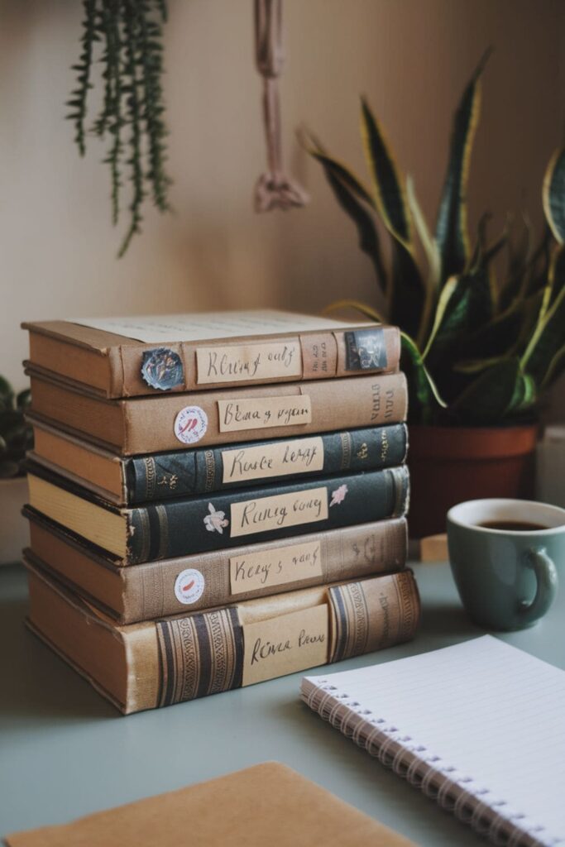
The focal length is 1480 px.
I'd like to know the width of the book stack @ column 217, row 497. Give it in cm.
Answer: 25.6 centimeters
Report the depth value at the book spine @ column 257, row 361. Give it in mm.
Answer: 961 millimeters
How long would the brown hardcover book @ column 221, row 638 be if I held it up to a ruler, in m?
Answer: 0.250 meters
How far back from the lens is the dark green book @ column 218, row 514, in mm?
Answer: 958 millimeters
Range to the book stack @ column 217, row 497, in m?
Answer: 0.957 meters
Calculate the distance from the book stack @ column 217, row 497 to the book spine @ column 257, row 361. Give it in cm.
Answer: 9.2 centimeters
